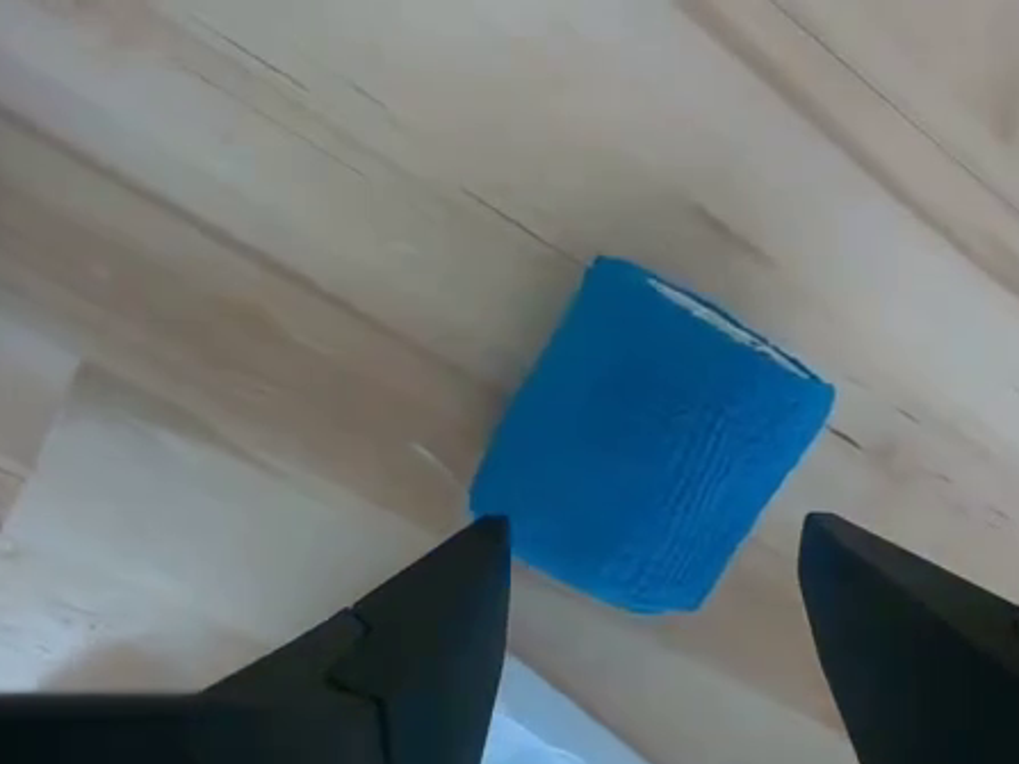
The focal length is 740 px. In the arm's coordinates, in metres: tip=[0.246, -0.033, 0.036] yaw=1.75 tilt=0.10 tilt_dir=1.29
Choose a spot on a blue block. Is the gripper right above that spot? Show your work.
Blue block: at (653, 434)
Going straight down, the gripper lands at: (639, 482)
Gap right in the image ≈ 0.002 m
Gap up in the image ≈ 0.008 m
Image right, in the arm's axes = (cos(yaw), sin(yaw)) = (cos(1.75), sin(1.75)) = (-0.178, 0.984)
Image up, in the arm's axes = (-sin(yaw), cos(yaw)) = (-0.984, -0.178)
Move = gap right × image right + gap up × image up = 0.002 × (-0.178, 0.984) + 0.008 × (-0.984, -0.178) = (-0.008, 0.001) m
New position = tip + move = (0.246, -0.033) + (-0.008, 0.001) = (0.238, -0.032) m
Distance to move = √((-0.008)² + 0.001²) = 0.008 m
Lined up (within 0.02 m)? 0.008 < 0.02, so yes
